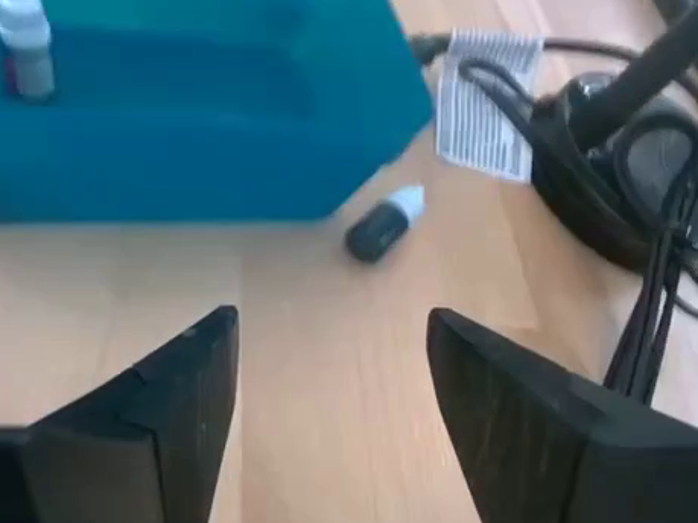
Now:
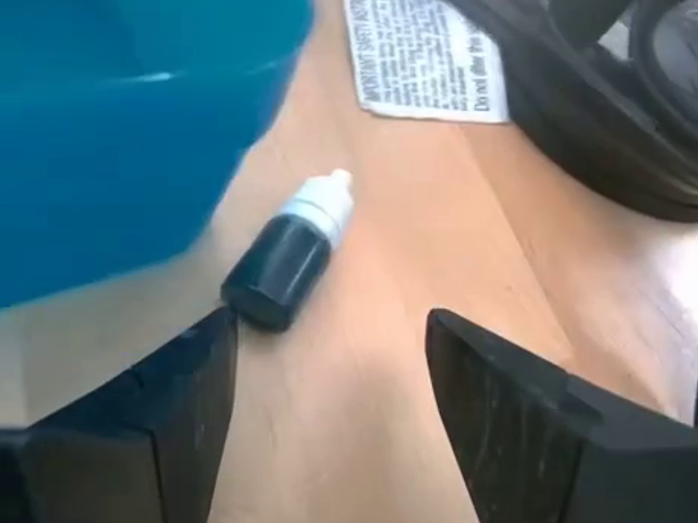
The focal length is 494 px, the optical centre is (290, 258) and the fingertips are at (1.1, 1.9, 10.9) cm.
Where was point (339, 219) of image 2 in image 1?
[416, 212]
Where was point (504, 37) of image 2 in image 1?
[531, 138]
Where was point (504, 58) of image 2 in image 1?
[532, 146]
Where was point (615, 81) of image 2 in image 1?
[601, 174]
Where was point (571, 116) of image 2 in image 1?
[569, 189]
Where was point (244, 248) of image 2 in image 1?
[357, 219]
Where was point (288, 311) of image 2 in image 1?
[379, 254]
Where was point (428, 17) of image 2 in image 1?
[488, 111]
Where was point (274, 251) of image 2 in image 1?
[377, 220]
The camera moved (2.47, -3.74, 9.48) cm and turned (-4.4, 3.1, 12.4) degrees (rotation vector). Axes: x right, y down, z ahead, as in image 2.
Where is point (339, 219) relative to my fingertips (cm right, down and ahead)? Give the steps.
Same point in image 1: (416, 212)
Lens distortion: small
Without the rotation = (416, 212) rotated by (4.4, -3.1, -12.4) degrees = (373, 151)
Shift in y = 151 − 219 = -68 px
Pixels from centre = 151 − 258 = -107 px
Depth = (focal length × move down − pixels from centre × move ahead) ÷ shift = (494 × (-3.74) − (-107) × 9.48) ÷ (-68) = (-1847.56 − (-1014.36)) ÷ (-68) = -833.2 ÷ (-68) = 12.3 cm
Right of the camera = (x − centre x) × depth ÷ focal length = (339 − 290) × 12.3 ÷ 494 = 1.2 cm
Down from the camera = (y − centre y) × depth ÷ focal length = (219 − 258) × 12.3 ÷ 494 = -1.0 cm
Offset = (right, down, depth) − fingertips = (1.2, -1.0, 12.3) − (1.1, 1.9, 10.9) = (0.1, -2.9, 1.4) cm
Between the fingers? no
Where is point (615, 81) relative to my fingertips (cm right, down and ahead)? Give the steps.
Same point in image 1: (601, 174)
Lens distortion: small
Without the rotation = (601, 174) rotated by (4.4, -3.1, -12.4) degrees = (542, 76)
Shift in x = 542 − 615 = -73 px
Pixels from centre = 542 − 290 = 252 px
Depth = (focal length × move right − pixels from centre × move ahead) ÷ shift = (494 × 2.47 − 252 × 9.48) ÷ (-73) = (1220.18 − 2388.96) ÷ (-73) = -1168.78 ÷ (-73) = 16.0 cm
Right of the camera ≈ 10.7 cm
Down from the camera ≈ -5.8 cm
Offset = (right, down, depth) − fingertips = (10.7, -5.8, 16.0) − (1.1, 1.9, 10.9) = (9.6, -7.7, 5.1) cm
Between the fingers? no
